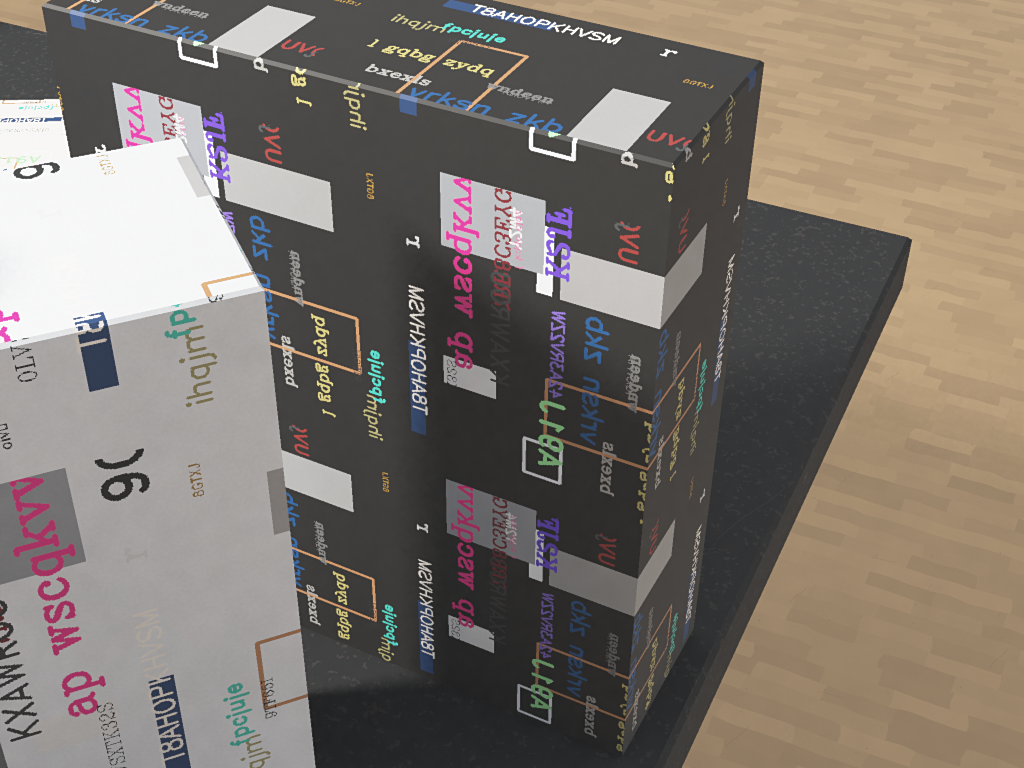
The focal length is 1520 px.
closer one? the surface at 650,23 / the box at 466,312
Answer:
box at 466,312
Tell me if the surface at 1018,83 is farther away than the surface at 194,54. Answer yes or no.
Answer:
Yes
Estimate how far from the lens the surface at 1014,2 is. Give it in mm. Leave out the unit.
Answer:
2408
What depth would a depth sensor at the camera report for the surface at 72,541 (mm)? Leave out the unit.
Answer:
315
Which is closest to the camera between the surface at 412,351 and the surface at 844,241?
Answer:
surface at 412,351
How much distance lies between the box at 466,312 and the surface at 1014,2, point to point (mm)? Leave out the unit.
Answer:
2264
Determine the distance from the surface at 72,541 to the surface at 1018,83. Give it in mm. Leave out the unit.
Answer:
2097
